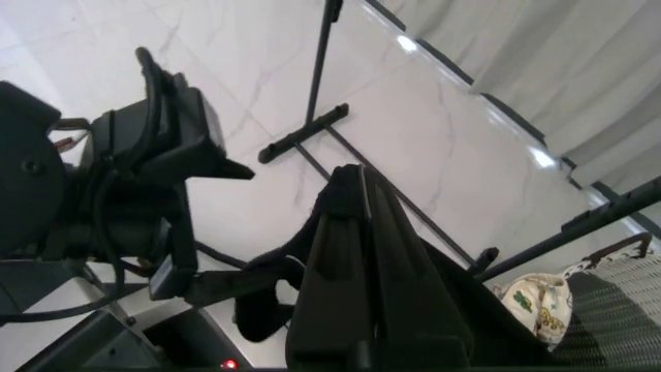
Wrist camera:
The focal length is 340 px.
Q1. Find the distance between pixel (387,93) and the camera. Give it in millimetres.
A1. Approximately 1399 mm.

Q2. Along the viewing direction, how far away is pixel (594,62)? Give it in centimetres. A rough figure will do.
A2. Looks like 117 cm.

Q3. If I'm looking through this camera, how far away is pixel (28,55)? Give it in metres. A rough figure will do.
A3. Approximately 1.15 m.

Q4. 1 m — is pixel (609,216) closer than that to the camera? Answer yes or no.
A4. Yes.

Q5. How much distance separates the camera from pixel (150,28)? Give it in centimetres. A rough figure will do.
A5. Close to 133 cm.

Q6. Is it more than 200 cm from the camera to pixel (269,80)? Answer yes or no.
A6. No.

